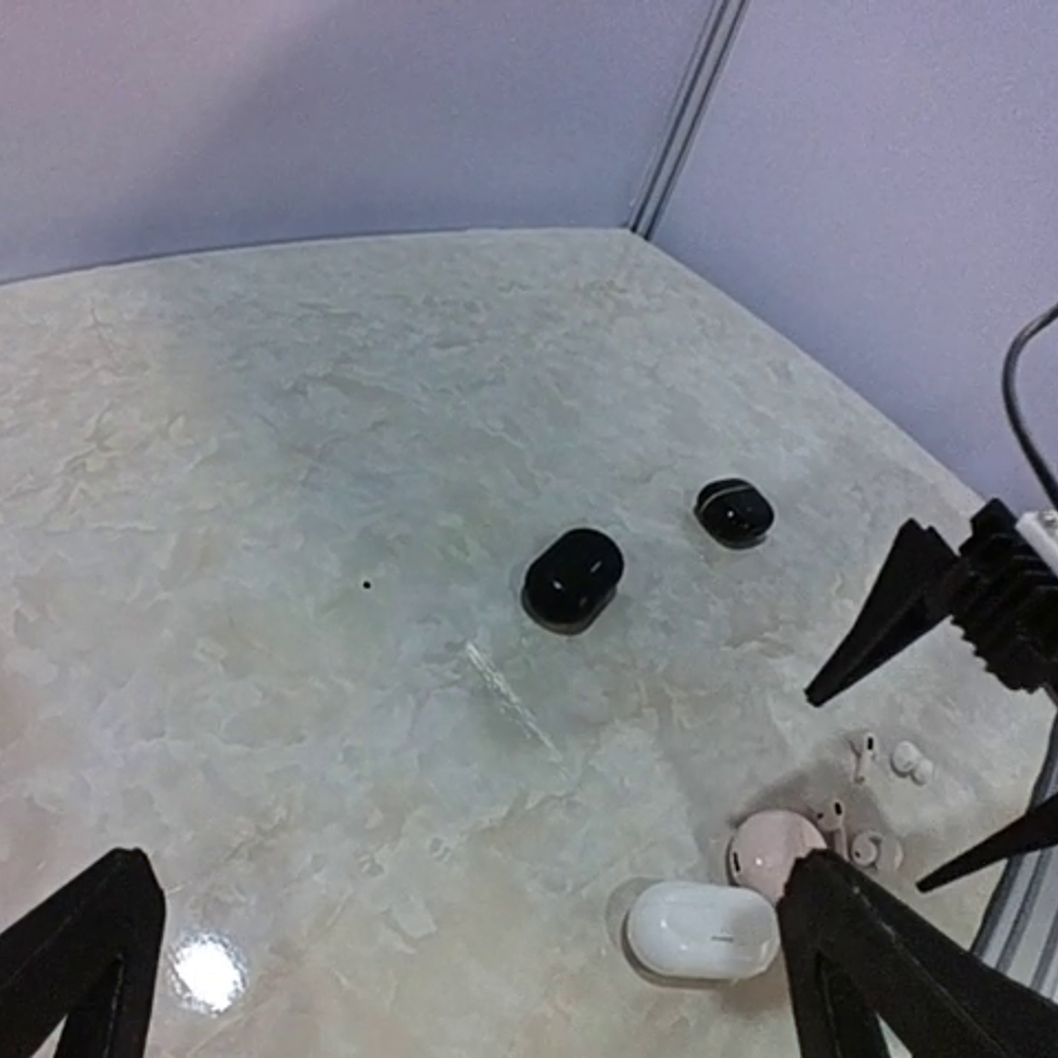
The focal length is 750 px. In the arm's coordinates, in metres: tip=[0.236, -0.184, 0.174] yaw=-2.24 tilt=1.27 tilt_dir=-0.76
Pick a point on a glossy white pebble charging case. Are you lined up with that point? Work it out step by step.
Glossy white pebble charging case: at (697, 931)
Spot straight below the gripper: (322, 1043)
Offset right in the image: about 0.133 m
Offset up in the image: about 0.043 m
Image right, in the arm's axes = (cos(yaw), sin(yaw)) = (cos(-2.24), sin(-2.24)) = (-0.620, -0.784)
Image up, in the arm's axes = (-sin(yaw), cos(yaw)) = (0.784, -0.620)
Move = offset right * image right + offset up * image up = 0.133 * (-0.620, -0.784) + 0.043 * (0.784, -0.620) = (-0.049, -0.131) m
New position = tip + move = (0.236, -0.184) + (-0.049, -0.131) = (0.187, -0.315) m
Length of the move = sqrt((-0.049)^2 + (-0.131)^2) = 0.140 m
Lined up (within 0.02 m)? 0.140 >= 0.02, so no
